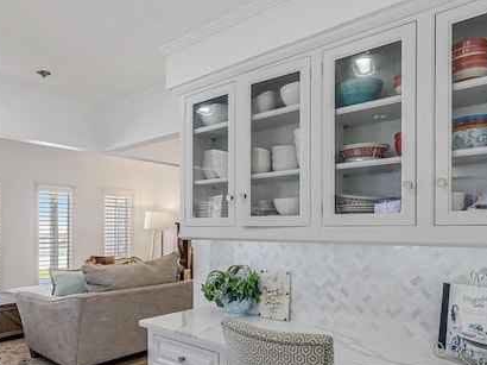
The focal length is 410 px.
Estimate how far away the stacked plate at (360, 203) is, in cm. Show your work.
Endpoints: (335, 198), (379, 200)
Physical span ≈ 19.1 cm
Span in the image = √((379 − 335)² + (200 − 198)²) = 44 px
Distance from the camera = focal length × physical span ÷ span in the image = 410 × 19.1 ÷ 44 = 178.0 cm
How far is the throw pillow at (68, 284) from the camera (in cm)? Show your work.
Endpoints: (51, 283), (86, 283)
Physical span ≈ 34.4 cm
Span in the image = 86 − 51 = 35 px
Distance from the camera = focal length × physical span ÷ span in the image = 410 × 34.4 ÷ 35 = 403.0 cm
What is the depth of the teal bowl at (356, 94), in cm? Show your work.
Endpoints: (335, 94), (383, 85)
Physical span ≈ 20.6 cm
Span in the image = √((383 − 335)² + (94 − 85)²) = 49 px
Distance from the camera = focal length × physical span ÷ span in the image = 410 × 20.6 ÷ 49 = 172.4 cm
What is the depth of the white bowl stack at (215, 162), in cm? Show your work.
Endpoints: (214, 148), (214, 178)
Physical span ≈ 17.0 cm
Span in the image = 178 − 148 = 30 px
Distance from the camera = focal length × physical span ÷ span in the image = 410 × 17.0 ÷ 30 = 232.3 cm
